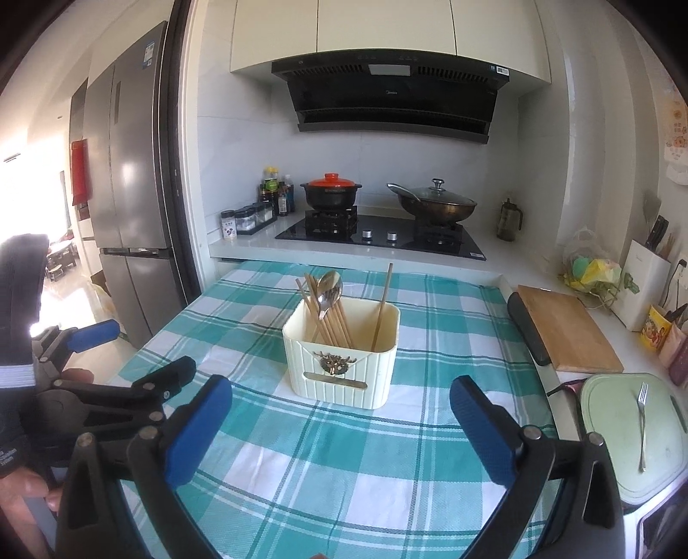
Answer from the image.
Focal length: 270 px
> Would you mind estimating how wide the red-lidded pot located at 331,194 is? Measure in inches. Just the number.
8.0
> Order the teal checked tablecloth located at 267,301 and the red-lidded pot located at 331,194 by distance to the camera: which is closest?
teal checked tablecloth
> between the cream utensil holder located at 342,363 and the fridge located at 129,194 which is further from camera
fridge
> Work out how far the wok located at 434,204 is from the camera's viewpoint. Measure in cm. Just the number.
81.8
